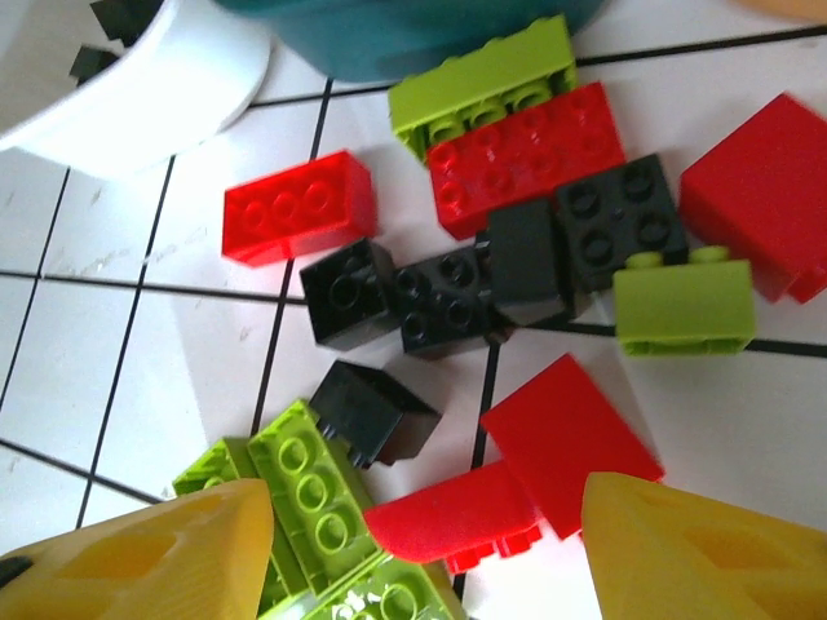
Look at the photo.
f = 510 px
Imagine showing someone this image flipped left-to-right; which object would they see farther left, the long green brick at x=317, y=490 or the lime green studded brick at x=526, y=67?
the lime green studded brick

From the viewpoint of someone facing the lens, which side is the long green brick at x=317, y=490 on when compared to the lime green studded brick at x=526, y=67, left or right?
right

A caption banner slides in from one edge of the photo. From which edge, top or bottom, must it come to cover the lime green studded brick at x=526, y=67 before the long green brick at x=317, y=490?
top

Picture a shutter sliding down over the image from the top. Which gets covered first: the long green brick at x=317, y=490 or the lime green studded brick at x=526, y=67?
the lime green studded brick

